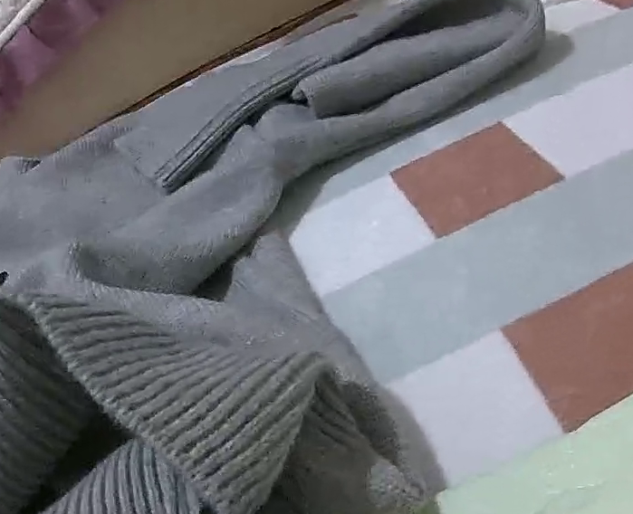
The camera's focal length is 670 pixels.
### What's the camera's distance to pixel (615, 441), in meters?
0.169m

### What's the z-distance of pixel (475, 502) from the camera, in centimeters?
17.8cm

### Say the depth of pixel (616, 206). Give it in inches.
10.6in

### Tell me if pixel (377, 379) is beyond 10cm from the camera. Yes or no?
yes

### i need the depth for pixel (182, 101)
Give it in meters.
0.449m

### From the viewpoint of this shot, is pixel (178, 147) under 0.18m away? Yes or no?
no

